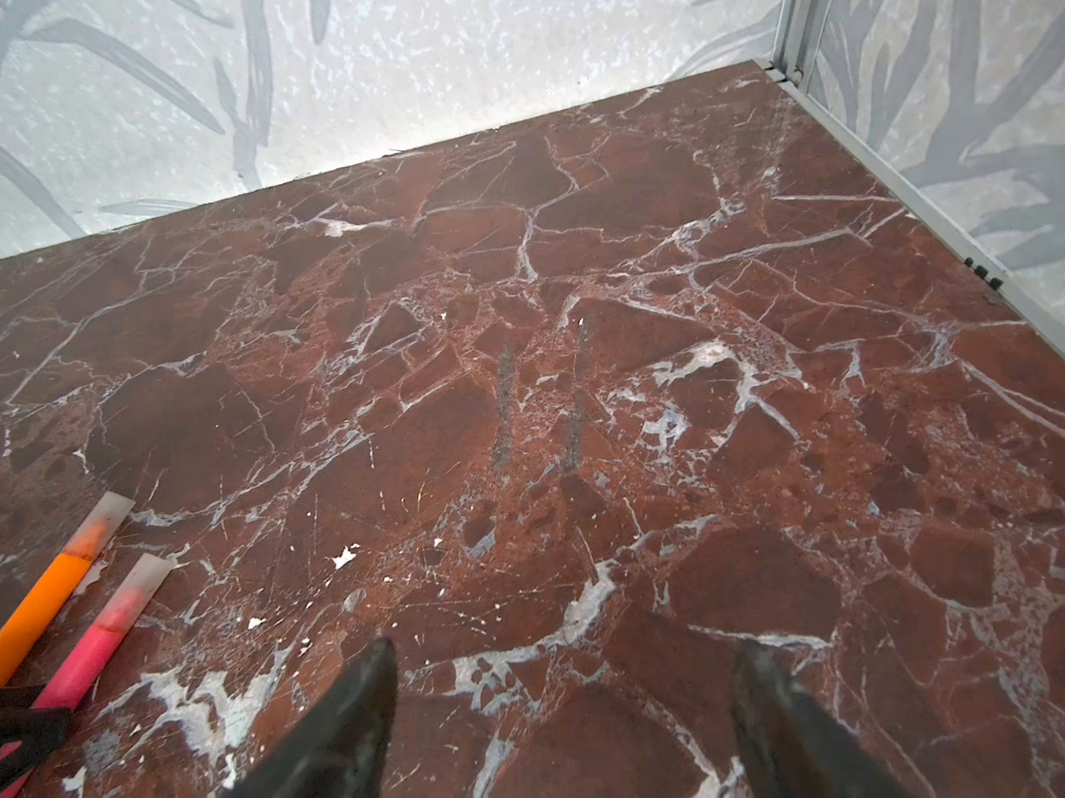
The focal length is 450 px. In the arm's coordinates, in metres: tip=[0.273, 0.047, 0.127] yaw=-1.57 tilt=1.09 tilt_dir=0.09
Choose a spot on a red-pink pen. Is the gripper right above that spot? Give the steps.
Red-pink pen: pixel (67, 688)
Going straight down, the gripper lands at: (602, 702)
Gap right in the image ≈ -0.259 m
Gap up in the image ≈ 0.007 m
Image right, in the arm's axes = (cos(yaw), sin(yaw)) = (cos(-1.57), sin(-1.57)) = (0.001, -1.000)
Image up, in the arm's axes = (-sin(yaw), cos(yaw)) = (1.000, 0.001)
Move = gap right × image right + gap up × image up = -0.259 × (0.001, -1.000) + 0.007 × (1.000, 0.001) = (0.007, 0.259) m
New position = tip + move = (0.273, 0.047) + (0.007, 0.259) = (0.280, 0.306) m
Length of the move = √(0.007² + 0.259²) = 0.259 m
Lined up (within 0.02 m)? 0.259 ≥ 0.02, so no
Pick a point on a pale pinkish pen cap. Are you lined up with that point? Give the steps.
Pale pinkish pen cap: pixel (98, 527)
Going straight down, the gripper lands at: (602, 702)
Gap right in the image ≈ -0.288 m
Gap up in the image ≈ 0.084 m
Image right, in the arm's axes = (cos(yaw), sin(yaw)) = (cos(-1.57), sin(-1.57)) = (0.001, -1.000)
Image up, in the arm's axes = (-sin(yaw), cos(yaw)) = (1.000, 0.001)
Move = gap right × image right + gap up × image up = -0.288 × (0.001, -1.000) + 0.084 × (1.000, 0.001) = (0.084, 0.288) m
New position = tip + move = (0.273, 0.047) + (0.084, 0.288) = (0.357, 0.335) m
Length of the move = √(0.084² + 0.288²) = 0.300 m
Lined up (within 0.02 m)? 0.300 ≥ 0.02, so no
